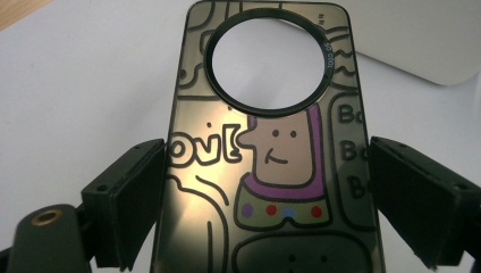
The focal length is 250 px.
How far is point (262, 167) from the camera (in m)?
0.084
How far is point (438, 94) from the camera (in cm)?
20.8
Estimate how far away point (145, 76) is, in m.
0.213
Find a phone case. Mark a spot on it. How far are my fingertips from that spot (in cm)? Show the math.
Where the fingertips would meet: at (261, 152), depth ~ 11.4 cm
Phone case: at (269, 211), depth ~ 7.9 cm
Forward = object depth - fingertip depth = 7.9 - 11.4 = -3.5 cm
Right of the fingertips ~ 0.0 cm
Down from the fingertips ~ 1.6 cm
Distance = sqrt(forward**2 + right**2 + down**2) = sqrt((-3.5)**2 + 0.0**2 + 1.6**2) = 3.8 cm
